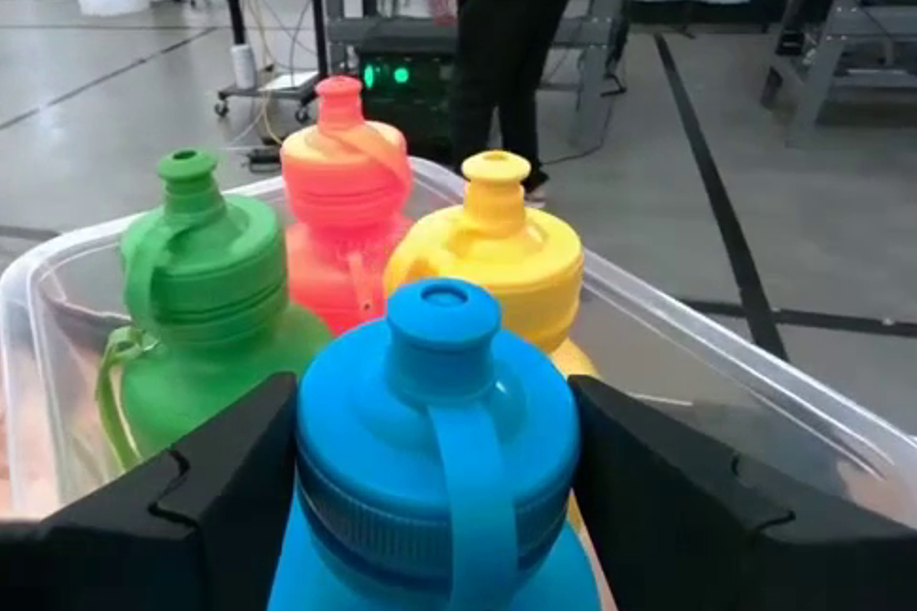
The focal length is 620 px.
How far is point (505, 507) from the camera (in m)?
0.079
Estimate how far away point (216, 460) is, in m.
0.072
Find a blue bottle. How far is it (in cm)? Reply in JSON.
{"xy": [439, 445], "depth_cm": 8.3}
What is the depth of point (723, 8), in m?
4.413
